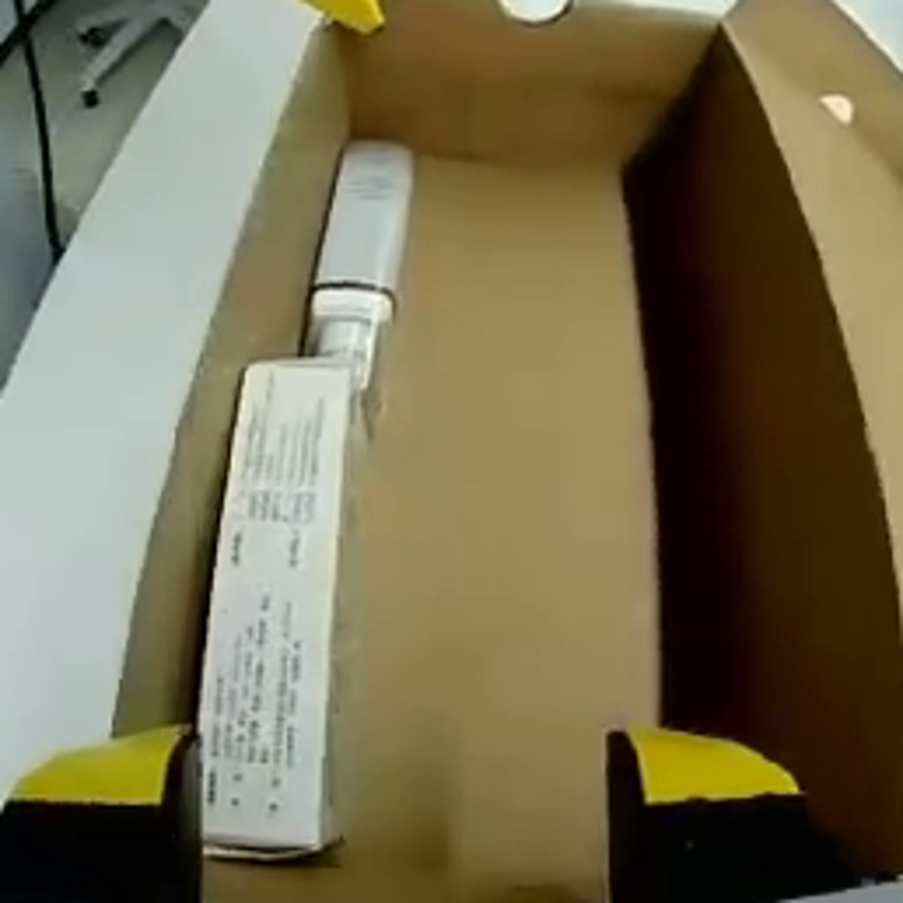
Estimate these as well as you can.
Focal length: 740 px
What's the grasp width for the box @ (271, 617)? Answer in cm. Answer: Approximately 2.9 centimeters.
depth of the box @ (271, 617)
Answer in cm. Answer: 15.4 centimeters from the camera.
